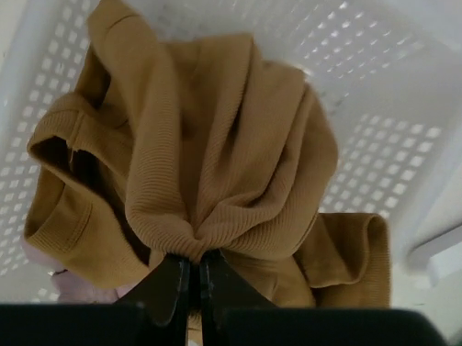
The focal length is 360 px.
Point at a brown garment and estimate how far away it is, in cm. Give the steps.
Location: (200, 139)
Edge pixels: (34, 133), (335, 164)
Apparent size = √((335 - 34)² + (164 - 133)²) = 303 px
Real size ≈ 12.4 cm
Distance = focal length · real size / apparent size = 360 · 12.4 / 303 = 14.7 cm
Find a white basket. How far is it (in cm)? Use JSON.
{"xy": [400, 75], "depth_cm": 24.9}
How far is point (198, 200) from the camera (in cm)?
12.7
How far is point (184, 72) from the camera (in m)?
0.146
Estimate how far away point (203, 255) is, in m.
0.106
